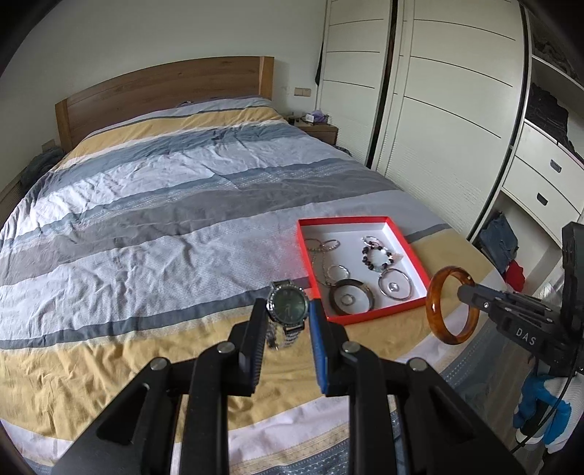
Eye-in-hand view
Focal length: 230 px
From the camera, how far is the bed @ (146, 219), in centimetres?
45 cm
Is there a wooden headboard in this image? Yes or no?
yes
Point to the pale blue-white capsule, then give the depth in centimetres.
I can't see the pale blue-white capsule here.
